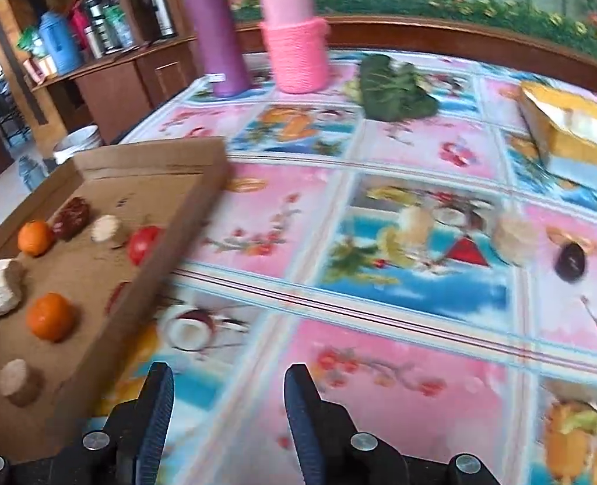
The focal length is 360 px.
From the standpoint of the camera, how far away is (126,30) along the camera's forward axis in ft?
4.43

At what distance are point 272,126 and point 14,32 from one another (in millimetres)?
2043

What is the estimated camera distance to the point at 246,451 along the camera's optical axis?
146 millimetres

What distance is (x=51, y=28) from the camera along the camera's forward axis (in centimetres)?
118.9

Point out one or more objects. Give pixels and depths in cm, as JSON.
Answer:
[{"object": "table", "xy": [407, 344], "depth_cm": 18.2}]

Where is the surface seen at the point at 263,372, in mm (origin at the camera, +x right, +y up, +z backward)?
(-17, -67, -178)

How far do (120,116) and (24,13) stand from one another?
982mm

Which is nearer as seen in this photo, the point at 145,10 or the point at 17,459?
the point at 17,459

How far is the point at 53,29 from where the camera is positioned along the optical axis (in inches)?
47.35

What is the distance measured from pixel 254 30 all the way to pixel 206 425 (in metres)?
1.38

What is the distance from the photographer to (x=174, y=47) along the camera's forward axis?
1293 mm

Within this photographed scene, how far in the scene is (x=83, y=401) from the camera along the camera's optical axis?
149 mm

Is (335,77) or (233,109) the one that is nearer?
(233,109)

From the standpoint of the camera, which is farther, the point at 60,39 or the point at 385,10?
the point at 60,39

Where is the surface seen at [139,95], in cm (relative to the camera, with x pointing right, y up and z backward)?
(-66.4, 66.8, -136.8)

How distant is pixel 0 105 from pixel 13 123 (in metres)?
0.34

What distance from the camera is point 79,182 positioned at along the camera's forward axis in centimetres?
35.8

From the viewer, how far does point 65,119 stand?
67.52 inches
